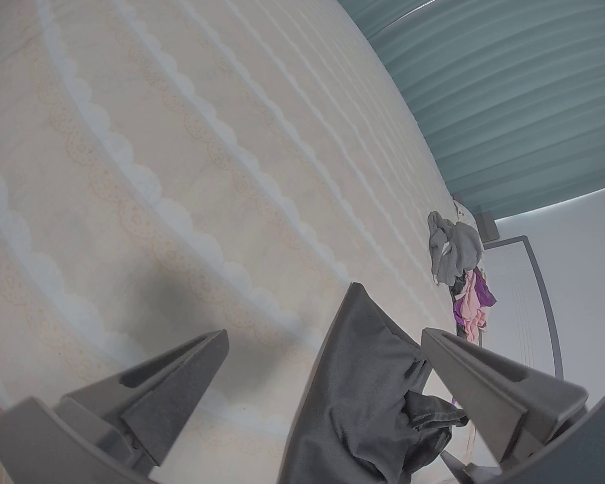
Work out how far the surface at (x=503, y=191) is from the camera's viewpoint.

118.2 centimeters

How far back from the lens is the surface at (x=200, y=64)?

14.7 centimeters

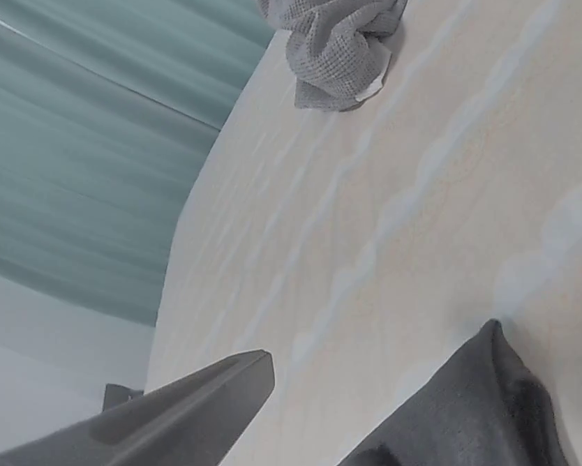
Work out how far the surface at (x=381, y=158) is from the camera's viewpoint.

20.3 centimeters

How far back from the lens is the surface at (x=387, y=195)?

18.6 centimeters

